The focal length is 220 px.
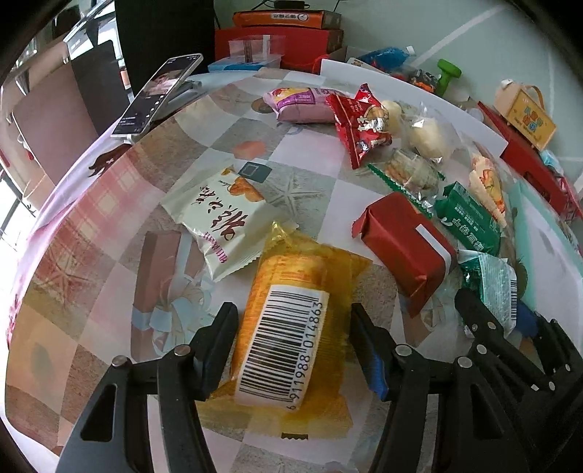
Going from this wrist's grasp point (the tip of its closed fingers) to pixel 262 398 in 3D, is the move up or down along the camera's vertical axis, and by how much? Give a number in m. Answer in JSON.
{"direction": "down", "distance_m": 0.022}

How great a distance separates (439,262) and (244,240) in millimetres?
120

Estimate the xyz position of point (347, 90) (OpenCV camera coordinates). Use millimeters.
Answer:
(86, -241, 267)

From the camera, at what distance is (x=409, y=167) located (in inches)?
6.42

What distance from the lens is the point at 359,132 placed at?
17.5 cm

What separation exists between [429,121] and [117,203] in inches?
12.01

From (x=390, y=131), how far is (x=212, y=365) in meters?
0.28

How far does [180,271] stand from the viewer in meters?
0.13

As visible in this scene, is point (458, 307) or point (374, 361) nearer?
point (374, 361)

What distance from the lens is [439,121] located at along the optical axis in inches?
7.47

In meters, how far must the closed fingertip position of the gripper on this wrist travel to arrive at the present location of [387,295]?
0.06

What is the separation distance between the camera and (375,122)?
0.17 metres

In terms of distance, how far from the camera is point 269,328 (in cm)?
8.5

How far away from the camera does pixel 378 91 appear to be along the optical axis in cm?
28.1

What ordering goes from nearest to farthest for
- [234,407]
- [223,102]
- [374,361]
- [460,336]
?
[374,361]
[234,407]
[460,336]
[223,102]

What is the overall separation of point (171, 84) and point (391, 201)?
0.981 ft

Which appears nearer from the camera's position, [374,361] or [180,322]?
[374,361]

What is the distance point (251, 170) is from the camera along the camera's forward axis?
6.99 inches

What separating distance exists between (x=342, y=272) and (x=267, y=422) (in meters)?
0.09

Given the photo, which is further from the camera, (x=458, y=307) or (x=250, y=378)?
(x=458, y=307)

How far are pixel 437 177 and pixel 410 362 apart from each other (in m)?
0.17

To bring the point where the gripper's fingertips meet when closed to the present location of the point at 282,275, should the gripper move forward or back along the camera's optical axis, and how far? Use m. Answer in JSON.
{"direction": "back", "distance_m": 0.034}

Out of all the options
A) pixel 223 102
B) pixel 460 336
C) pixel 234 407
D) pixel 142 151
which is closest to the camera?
pixel 234 407

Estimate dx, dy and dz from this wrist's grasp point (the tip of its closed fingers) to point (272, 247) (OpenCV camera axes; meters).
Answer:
(-0.009, -0.036, -0.019)

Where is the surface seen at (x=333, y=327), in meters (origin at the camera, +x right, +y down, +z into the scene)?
(0.018, 0.033, 0.091)

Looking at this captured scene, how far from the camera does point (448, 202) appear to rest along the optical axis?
0.15 meters

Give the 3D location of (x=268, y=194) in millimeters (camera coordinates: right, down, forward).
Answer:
(-17, -43, 165)
